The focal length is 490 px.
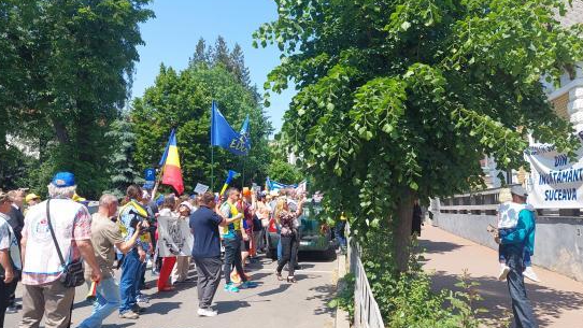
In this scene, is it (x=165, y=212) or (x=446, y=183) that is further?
(x=165, y=212)

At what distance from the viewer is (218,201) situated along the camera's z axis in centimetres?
1232

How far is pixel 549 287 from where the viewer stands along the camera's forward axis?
8.96m

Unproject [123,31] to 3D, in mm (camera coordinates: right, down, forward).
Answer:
(-8335, -6555, 24169)

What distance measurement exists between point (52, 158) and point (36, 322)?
21.4 meters

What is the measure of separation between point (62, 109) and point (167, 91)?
20061 mm

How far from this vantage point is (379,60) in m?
6.65

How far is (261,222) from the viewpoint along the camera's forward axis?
44.9 feet

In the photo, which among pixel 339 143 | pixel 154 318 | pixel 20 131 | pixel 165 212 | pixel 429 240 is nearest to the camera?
pixel 339 143

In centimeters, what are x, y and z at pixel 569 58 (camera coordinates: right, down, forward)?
(341, -129, 591)

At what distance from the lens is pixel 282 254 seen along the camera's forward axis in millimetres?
10478

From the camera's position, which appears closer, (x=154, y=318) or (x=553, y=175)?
(x=154, y=318)

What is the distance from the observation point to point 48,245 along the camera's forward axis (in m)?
4.86

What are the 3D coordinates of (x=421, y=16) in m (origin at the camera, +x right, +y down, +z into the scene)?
(1.52, -1.73, 5.69)

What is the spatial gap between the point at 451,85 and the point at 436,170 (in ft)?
3.64

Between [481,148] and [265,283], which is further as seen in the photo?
[265,283]

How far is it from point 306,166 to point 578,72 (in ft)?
31.3

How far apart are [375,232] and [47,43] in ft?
71.0

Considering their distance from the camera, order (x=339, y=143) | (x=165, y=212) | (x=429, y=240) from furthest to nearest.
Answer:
(x=429, y=240), (x=165, y=212), (x=339, y=143)

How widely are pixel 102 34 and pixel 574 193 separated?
21.0 m

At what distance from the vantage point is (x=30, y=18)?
72.0ft

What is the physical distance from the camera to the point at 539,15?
5476 mm

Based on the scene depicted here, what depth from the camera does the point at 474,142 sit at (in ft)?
20.0
